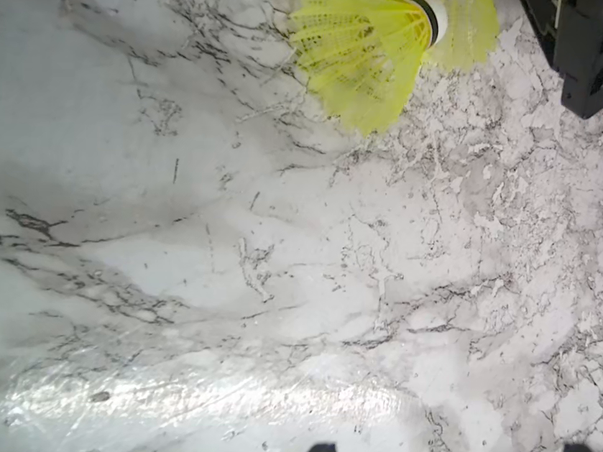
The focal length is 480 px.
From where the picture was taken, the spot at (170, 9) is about 0.220 m away.
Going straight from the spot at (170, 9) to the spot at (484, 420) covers 0.282 m.
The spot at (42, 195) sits 0.216 m from the camera.
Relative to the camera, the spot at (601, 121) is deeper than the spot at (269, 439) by 0.060 m.
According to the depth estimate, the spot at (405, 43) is 0.217 m from the camera.
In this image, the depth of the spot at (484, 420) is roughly 0.306 m.
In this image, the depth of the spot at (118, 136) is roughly 0.221 m.
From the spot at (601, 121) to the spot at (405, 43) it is 0.204 m.
